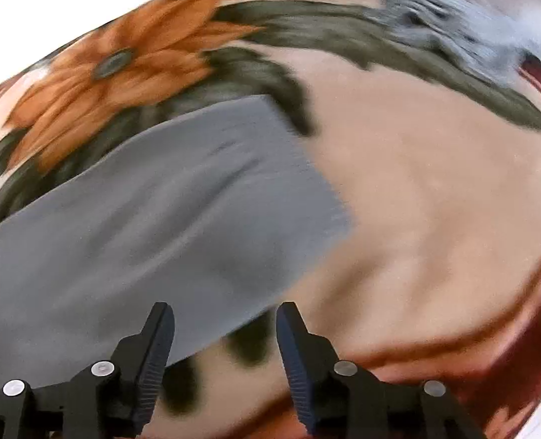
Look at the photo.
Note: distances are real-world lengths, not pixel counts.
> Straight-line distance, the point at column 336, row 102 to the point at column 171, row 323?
Roughly 8.3 inches.
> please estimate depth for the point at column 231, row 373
Roughly 6.5 inches.
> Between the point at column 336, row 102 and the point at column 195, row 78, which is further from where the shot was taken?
The point at column 195, row 78.
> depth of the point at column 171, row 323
Roughly 4.1 inches.
